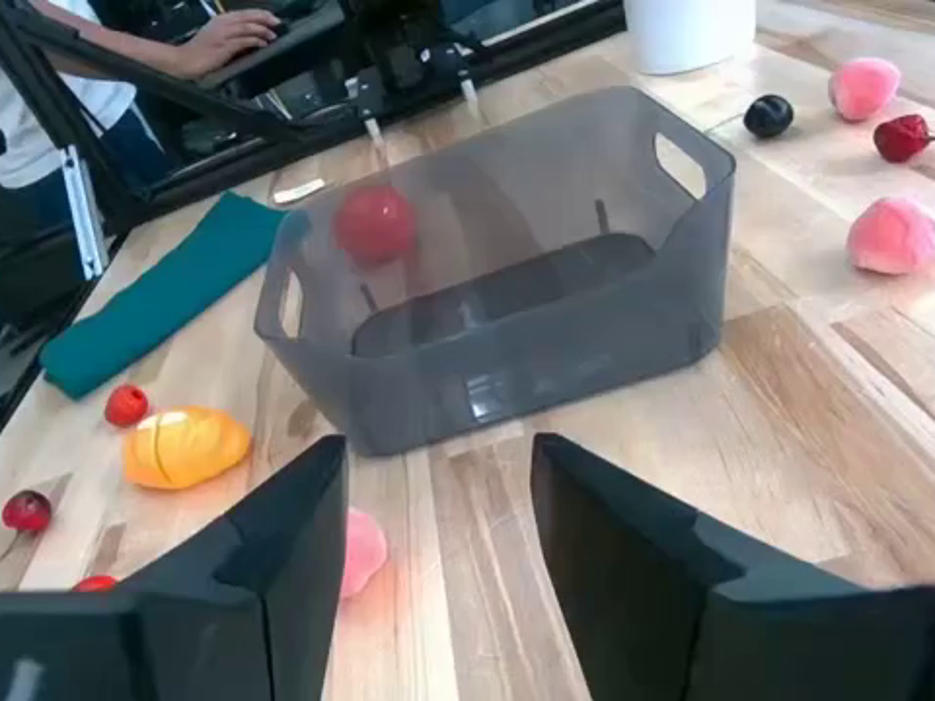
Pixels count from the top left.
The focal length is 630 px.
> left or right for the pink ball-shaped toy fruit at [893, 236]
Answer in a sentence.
The pink ball-shaped toy fruit at [893, 236] is positioned to the gripper's right.
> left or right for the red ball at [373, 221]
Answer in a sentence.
The red ball at [373, 221] is positioned to the gripper's left.
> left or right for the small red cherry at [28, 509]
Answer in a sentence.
The small red cherry at [28, 509] is positioned to the gripper's left.
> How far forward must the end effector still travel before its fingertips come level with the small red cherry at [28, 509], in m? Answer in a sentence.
In the pointing direction, the distance still to close between the jaws and the small red cherry at [28, 509] is 0.191 metres.
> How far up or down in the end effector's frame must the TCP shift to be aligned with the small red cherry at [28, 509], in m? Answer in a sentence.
In the gripper's frame, the vertical correction needed to align with the small red cherry at [28, 509] is 0.142 metres down.
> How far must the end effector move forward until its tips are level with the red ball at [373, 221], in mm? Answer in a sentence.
Only counting the approach direction, the red ball at [373, 221] is forward of the fingertip plane by 279 millimetres.
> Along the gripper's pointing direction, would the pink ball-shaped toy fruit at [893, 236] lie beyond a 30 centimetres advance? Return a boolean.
false
